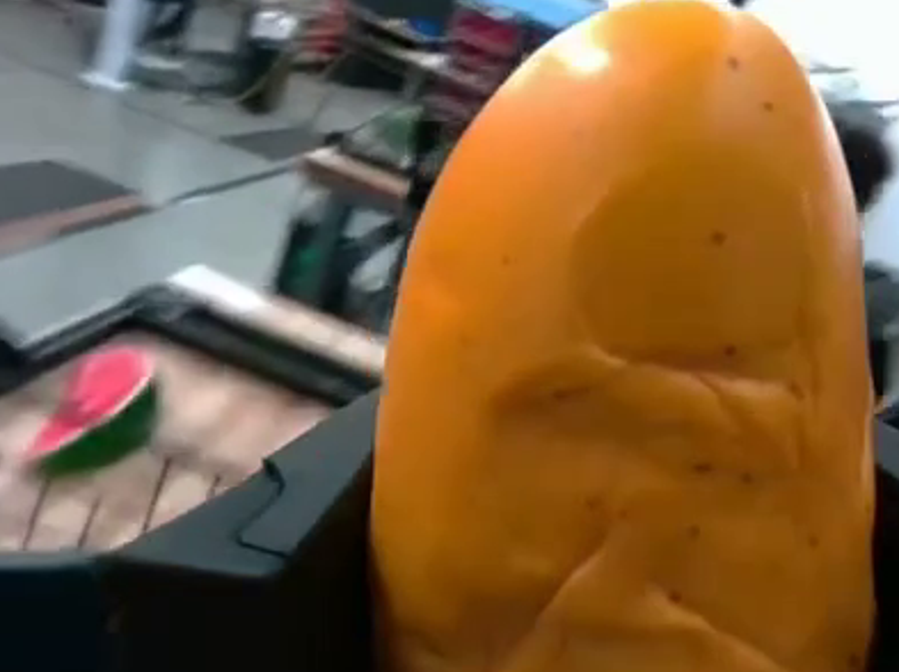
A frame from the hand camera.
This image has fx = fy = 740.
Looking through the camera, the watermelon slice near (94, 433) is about 19.5 inches away.
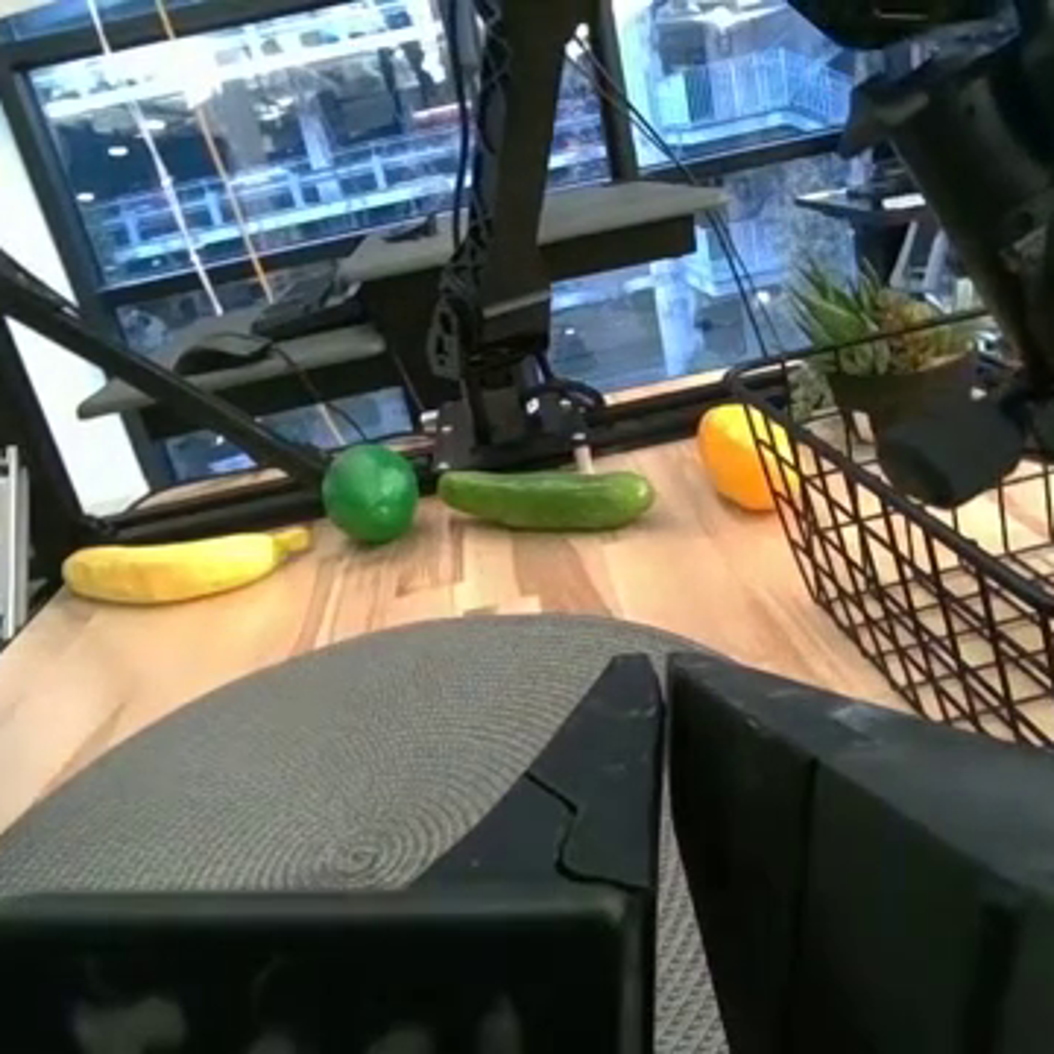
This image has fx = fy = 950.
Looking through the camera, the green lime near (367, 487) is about 25.8 inches away.
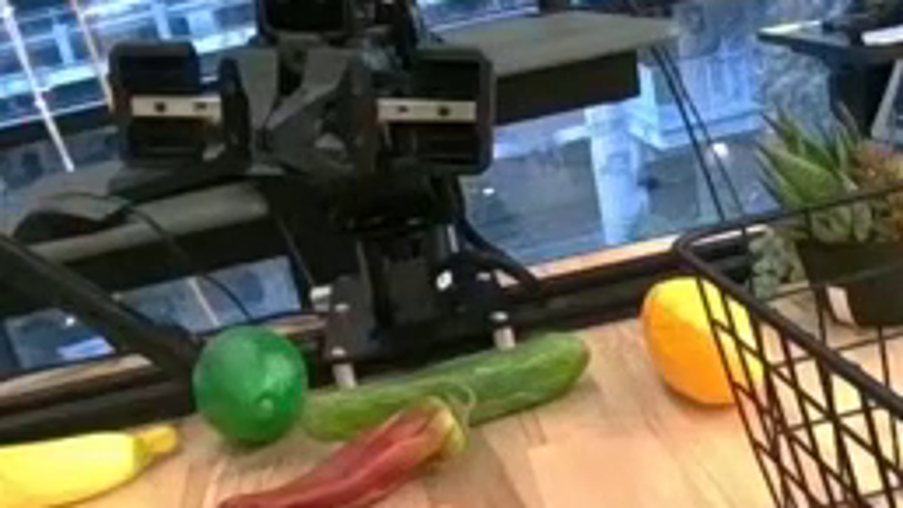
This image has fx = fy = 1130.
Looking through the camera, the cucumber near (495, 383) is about 24.8 inches away.
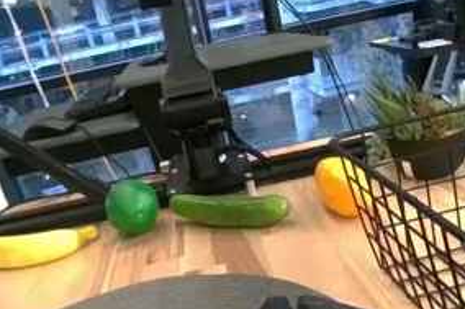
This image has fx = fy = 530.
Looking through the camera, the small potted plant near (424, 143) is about 24.6 inches away.
